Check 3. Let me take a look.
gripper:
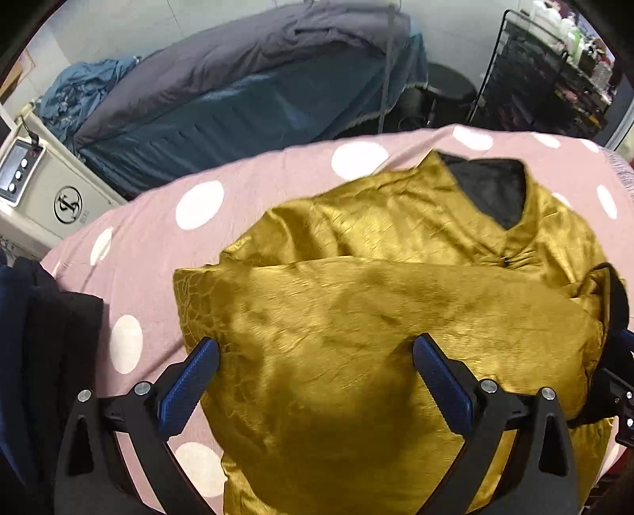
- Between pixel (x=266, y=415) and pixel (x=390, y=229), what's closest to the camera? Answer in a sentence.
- I'd say pixel (x=266, y=415).
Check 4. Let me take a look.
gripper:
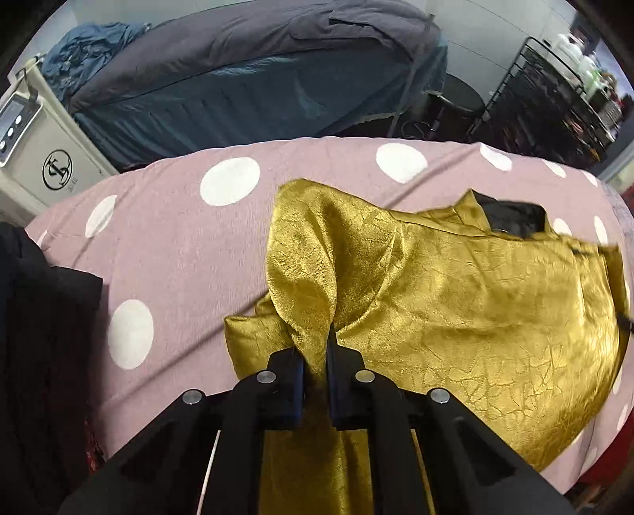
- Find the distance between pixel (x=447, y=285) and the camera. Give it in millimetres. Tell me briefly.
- 173 millimetres from the camera.
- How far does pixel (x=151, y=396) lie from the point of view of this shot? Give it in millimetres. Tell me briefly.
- Estimated at 178 millimetres.
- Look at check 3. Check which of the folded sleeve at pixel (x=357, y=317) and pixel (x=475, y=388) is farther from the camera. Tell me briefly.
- Looks like the folded sleeve at pixel (x=357, y=317).
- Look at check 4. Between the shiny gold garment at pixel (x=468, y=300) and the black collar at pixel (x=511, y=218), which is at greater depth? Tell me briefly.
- The black collar, by depth.
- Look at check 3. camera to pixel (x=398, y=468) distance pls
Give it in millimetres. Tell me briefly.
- Looks like 95 millimetres.
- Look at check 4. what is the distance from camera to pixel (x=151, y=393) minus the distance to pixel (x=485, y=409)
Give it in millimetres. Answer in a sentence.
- Pixel (x=151, y=393) sits 46 millimetres further back.
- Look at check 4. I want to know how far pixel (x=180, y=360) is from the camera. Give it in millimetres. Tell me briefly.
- 191 millimetres.
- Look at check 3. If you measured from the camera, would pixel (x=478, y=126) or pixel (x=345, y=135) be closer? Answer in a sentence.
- I'd say pixel (x=345, y=135).
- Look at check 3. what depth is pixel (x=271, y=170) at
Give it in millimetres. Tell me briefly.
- 281 millimetres, roughly.
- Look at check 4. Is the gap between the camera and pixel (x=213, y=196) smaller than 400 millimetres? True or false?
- true
